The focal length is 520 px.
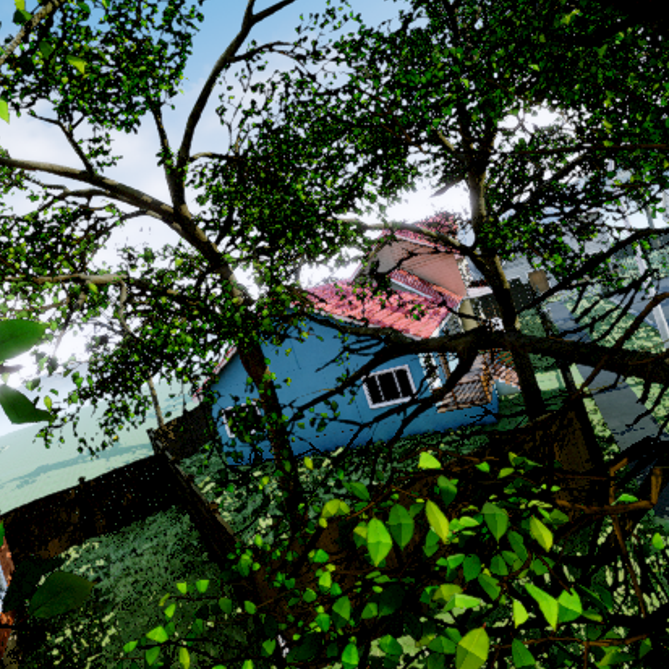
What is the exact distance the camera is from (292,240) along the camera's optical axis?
1056 cm

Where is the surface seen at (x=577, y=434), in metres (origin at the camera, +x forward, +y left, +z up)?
(12.72, -5.34, -2.20)

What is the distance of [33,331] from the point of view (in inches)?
37.1

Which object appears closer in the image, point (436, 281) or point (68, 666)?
point (68, 666)

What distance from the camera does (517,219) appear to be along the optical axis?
42.6 feet

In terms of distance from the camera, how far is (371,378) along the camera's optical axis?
21.6m

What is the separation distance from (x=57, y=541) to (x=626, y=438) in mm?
19752

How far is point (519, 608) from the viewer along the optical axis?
5.43 ft

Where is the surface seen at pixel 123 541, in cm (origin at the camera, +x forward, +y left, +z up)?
(1862, 781, -755)

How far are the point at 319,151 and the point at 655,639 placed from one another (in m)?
13.1

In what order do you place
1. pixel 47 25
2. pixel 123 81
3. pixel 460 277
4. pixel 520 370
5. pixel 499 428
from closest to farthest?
pixel 47 25, pixel 123 81, pixel 520 370, pixel 499 428, pixel 460 277

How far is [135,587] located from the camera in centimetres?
1486

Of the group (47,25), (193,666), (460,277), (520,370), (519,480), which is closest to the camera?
(47,25)

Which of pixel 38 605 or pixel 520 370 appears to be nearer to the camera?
pixel 38 605

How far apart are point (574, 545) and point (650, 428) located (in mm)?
6409

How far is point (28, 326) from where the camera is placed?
94 cm

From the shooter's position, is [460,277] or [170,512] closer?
[170,512]

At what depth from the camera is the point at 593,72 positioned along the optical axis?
708 centimetres

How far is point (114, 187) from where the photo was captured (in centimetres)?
1144

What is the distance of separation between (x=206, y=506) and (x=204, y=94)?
9590mm

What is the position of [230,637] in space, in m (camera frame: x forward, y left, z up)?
(11.24, 2.29, -6.39)

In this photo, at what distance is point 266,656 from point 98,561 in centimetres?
1726

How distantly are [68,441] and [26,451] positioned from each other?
769 cm
